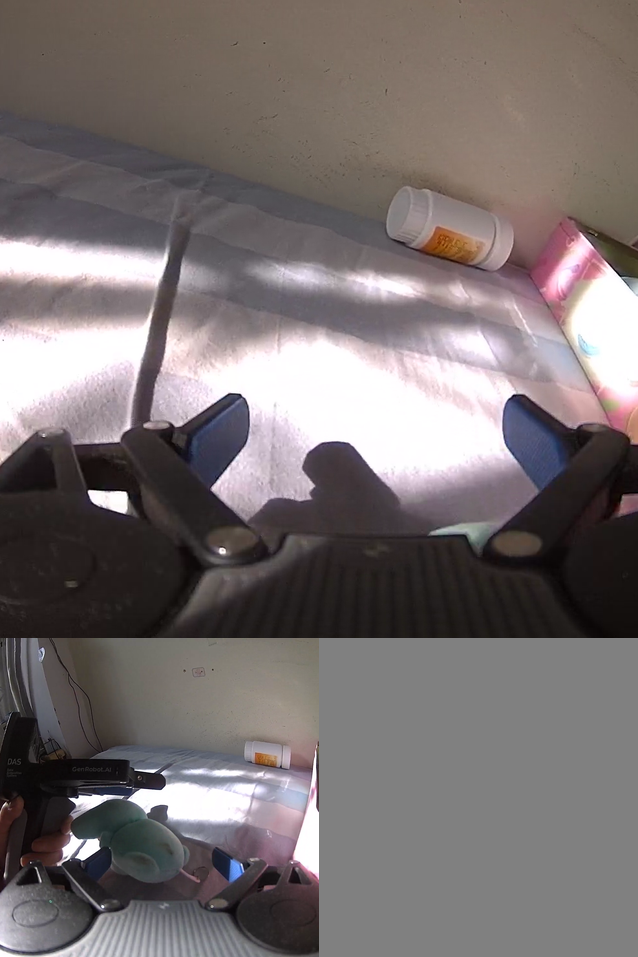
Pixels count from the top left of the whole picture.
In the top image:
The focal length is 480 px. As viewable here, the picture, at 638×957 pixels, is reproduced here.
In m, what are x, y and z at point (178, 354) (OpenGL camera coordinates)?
(-0.063, -0.016, -0.212)

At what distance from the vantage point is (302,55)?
33.2cm

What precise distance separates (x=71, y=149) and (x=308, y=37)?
20.3 cm

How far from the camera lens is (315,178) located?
399mm

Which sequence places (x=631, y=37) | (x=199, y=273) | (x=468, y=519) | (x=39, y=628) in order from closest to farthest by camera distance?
(x=39, y=628) < (x=468, y=519) < (x=199, y=273) < (x=631, y=37)

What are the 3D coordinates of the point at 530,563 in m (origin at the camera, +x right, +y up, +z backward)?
(0.028, -0.034, -0.055)

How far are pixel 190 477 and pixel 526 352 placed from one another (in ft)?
0.944

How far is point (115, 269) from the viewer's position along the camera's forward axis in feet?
0.788

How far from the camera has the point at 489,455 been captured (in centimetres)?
22.5

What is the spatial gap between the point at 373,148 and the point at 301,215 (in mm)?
88

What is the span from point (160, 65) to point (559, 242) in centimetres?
38.6

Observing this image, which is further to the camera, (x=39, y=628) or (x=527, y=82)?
(x=527, y=82)

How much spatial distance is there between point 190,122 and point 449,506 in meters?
0.338

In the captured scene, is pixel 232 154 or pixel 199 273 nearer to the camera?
pixel 199 273

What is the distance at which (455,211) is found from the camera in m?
0.375

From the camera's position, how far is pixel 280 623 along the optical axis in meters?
0.049

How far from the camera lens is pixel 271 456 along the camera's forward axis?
187 millimetres

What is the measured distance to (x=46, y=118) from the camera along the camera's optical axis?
35.0 centimetres

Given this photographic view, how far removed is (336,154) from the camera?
0.385 m

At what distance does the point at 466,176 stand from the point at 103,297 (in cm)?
31.7

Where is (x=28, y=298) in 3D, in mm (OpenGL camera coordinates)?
(-140, 8, -201)

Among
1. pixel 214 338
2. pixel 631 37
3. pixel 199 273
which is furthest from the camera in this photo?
pixel 631 37

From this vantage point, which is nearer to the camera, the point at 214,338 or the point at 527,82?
the point at 214,338
